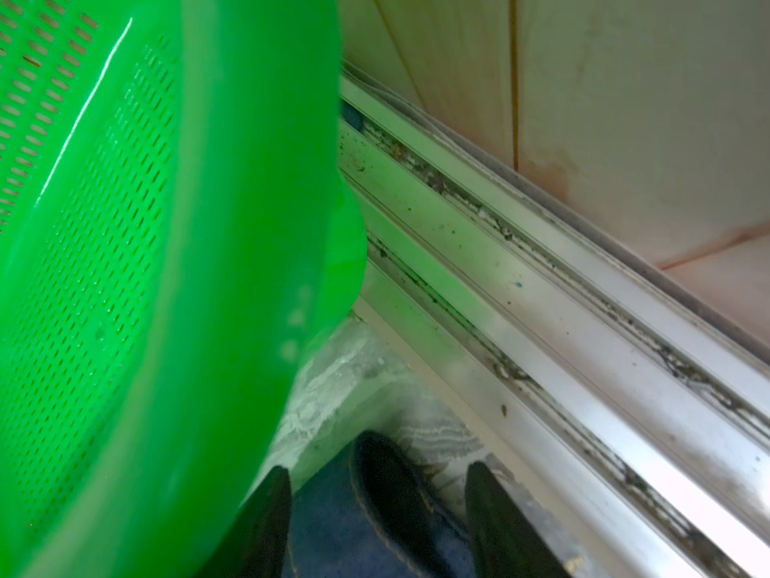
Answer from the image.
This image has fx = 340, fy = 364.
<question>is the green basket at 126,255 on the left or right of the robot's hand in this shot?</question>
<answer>Left.</answer>
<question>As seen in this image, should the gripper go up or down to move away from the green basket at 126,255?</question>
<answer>Down.</answer>
